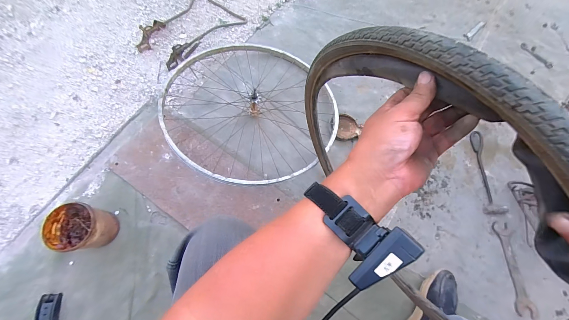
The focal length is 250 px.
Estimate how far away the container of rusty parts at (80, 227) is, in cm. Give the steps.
Endpoints: (41, 231), (119, 221)
True size ≈ 22.0 cm
Apparent size = √((119 - 41)² + (231 - 221)²) = 79 px
Distance from the camera = focal length · true size / apparent size = 250 · 22.0 / 79 = 69.6 cm
